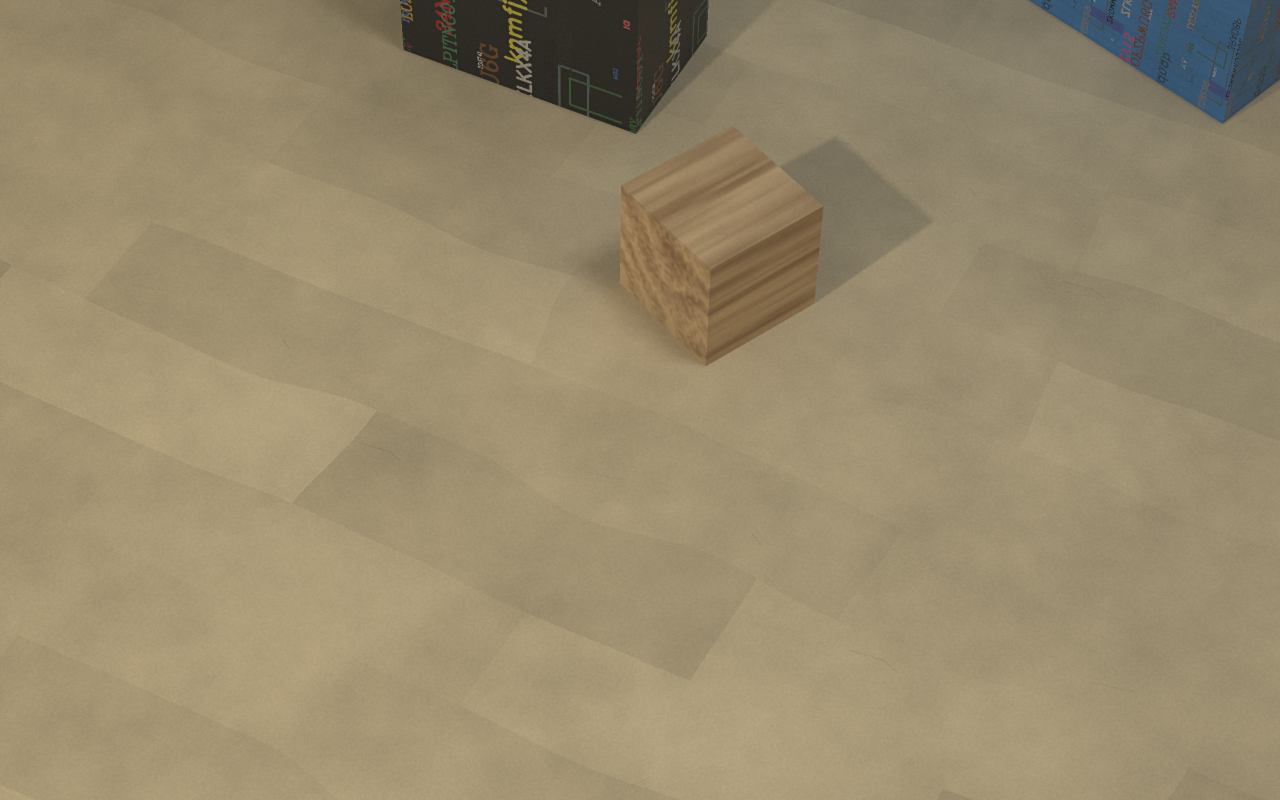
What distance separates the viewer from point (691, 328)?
3.209 feet

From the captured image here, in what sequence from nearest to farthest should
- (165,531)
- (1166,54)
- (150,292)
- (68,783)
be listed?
(68,783) → (165,531) → (150,292) → (1166,54)

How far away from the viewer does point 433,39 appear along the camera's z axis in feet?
3.523

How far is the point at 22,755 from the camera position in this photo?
873 millimetres

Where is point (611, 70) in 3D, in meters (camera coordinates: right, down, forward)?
(-0.011, -0.124, 1.039)

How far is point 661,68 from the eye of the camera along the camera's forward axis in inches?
41.65

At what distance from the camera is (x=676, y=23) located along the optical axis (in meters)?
1.055

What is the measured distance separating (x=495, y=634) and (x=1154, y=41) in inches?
14.38

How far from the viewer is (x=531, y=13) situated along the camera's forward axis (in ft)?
3.405

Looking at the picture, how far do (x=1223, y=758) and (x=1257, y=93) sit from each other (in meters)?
0.309

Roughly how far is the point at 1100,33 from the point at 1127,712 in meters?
0.317

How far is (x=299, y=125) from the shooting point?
1.059 m

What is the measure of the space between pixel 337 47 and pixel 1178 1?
0.325 metres

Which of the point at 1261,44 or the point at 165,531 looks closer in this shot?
the point at 165,531

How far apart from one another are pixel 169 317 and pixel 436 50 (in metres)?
0.162

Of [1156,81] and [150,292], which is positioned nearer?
[150,292]

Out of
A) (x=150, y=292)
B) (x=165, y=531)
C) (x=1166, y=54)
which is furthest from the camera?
(x=1166, y=54)

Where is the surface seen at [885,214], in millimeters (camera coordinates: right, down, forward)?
(92, -69, 1033)

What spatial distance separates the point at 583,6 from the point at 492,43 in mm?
52

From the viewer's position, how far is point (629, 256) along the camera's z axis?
0.991m

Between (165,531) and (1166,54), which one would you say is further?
(1166,54)

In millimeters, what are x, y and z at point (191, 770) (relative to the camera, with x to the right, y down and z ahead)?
(-141, 116, 870)

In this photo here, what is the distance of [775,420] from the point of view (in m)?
0.967
